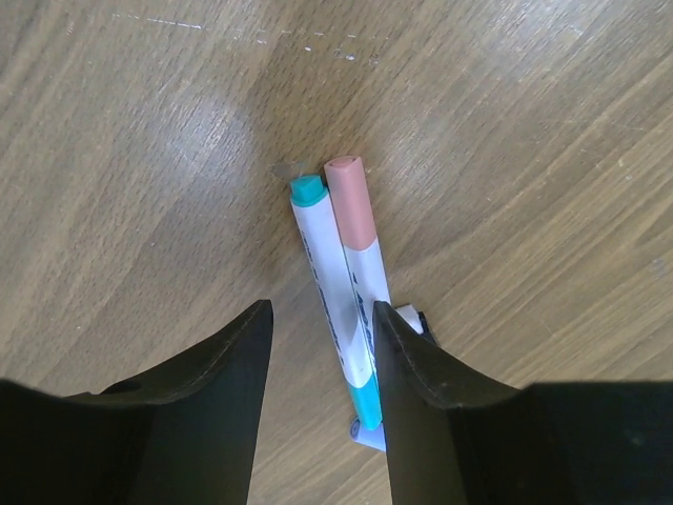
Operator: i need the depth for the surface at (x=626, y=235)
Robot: 15.7cm.
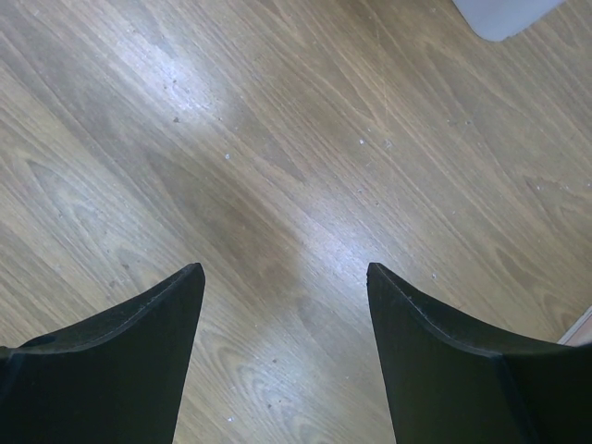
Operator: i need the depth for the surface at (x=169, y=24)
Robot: 26.8cm.
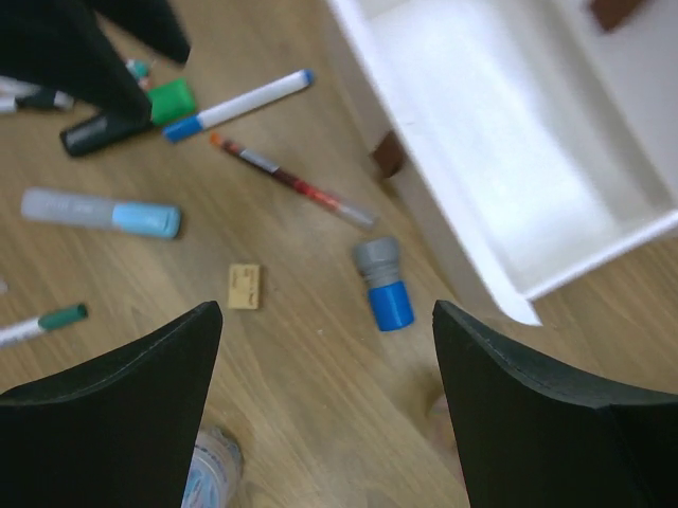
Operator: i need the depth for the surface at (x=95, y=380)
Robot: 8.1cm.
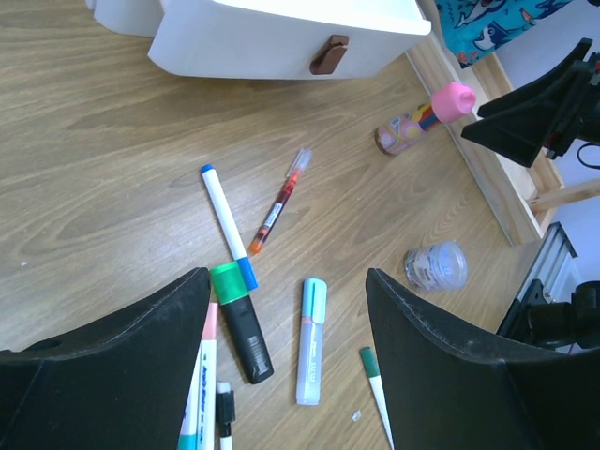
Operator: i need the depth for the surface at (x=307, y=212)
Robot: 40.9cm.
